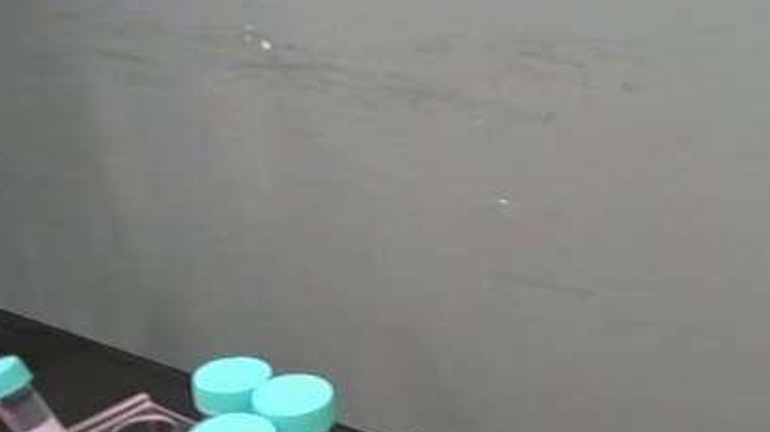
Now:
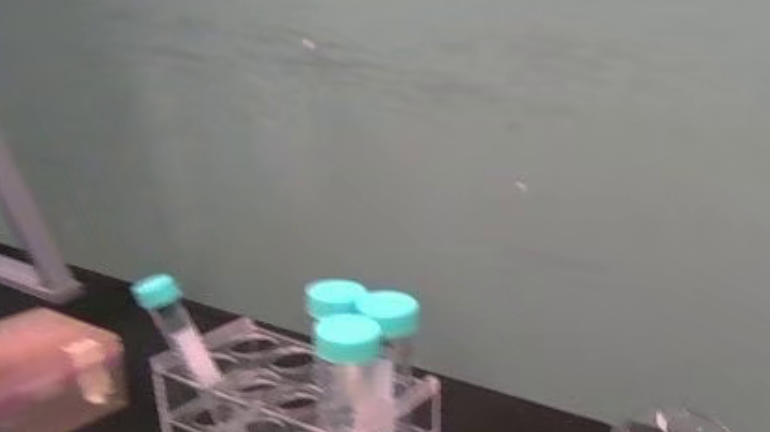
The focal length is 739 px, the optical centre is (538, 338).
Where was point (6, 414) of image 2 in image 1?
out of view
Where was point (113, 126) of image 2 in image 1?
[63, 136]
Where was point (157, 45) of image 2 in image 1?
[105, 49]
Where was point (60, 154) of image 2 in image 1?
[11, 166]
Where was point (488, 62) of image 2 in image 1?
[462, 64]
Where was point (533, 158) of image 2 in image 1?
[515, 171]
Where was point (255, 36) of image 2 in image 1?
[207, 37]
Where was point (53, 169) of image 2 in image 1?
[5, 182]
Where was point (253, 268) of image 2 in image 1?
[217, 290]
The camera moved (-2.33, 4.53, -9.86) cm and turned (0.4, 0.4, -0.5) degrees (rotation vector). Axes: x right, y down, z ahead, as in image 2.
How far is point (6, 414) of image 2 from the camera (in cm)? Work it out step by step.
Match in image 1: out of view, so can't triangulate
Estimated depth: about 44.6 cm
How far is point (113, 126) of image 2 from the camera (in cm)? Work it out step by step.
Match in image 1: (63, 136)
Lens distortion: small
Corrected for the turn = (63, 136) rotated by (-0.4, -0.4, 0.5) degrees = (58, 136)
Parallax in x = 58 - 113 = -55 px
Pixels from centre = 58 - 538 = -480 px
Depth = (focal length * move right - pixels from centre * move ahead) / parallax = (739 * (-2.33) - (-480) * (-9.86)) / (-55) = (-1721.87 - 4732.8) / (-55) = -6454.67 / (-55) = 117.4 cm
